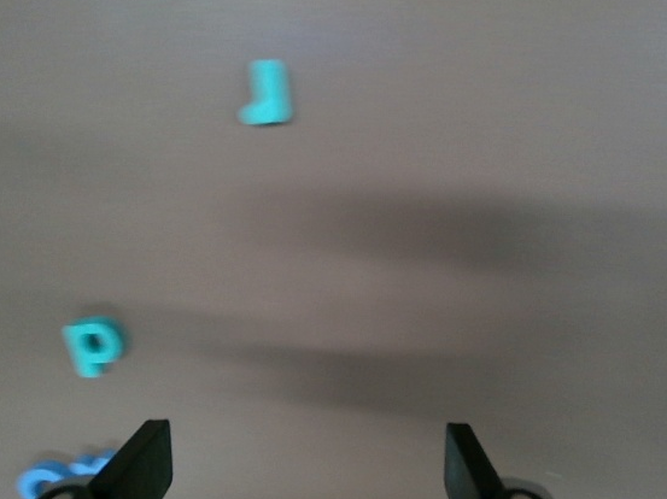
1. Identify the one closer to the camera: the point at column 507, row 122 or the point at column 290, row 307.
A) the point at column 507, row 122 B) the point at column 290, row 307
A
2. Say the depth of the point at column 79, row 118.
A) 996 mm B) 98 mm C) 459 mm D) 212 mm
D
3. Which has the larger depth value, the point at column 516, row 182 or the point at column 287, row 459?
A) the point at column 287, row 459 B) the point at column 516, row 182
A
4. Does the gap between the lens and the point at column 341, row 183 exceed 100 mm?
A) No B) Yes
B
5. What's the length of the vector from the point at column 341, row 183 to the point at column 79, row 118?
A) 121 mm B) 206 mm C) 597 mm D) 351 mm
A
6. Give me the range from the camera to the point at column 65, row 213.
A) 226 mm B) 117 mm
A
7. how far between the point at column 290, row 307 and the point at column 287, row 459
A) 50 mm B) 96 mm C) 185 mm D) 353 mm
B
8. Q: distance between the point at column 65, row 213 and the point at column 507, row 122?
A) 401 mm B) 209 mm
B
